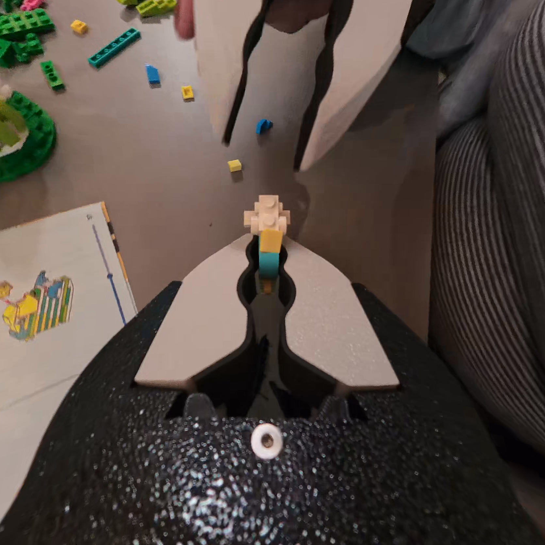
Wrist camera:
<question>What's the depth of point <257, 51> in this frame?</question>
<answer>212 millimeters</answer>
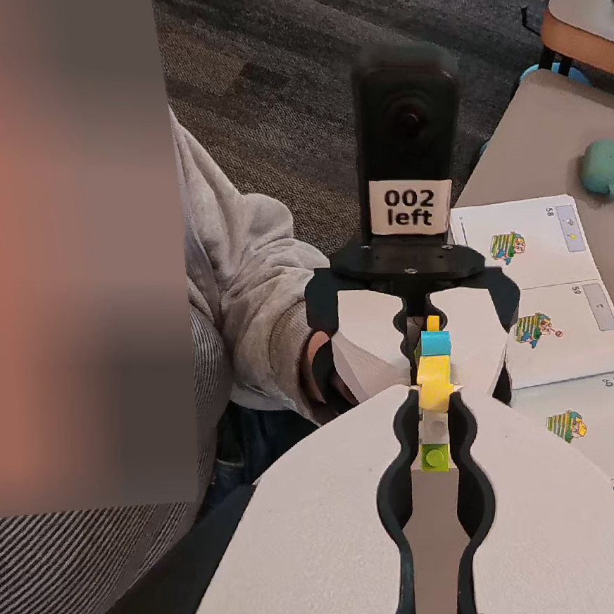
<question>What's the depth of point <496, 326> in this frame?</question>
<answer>205 millimeters</answer>
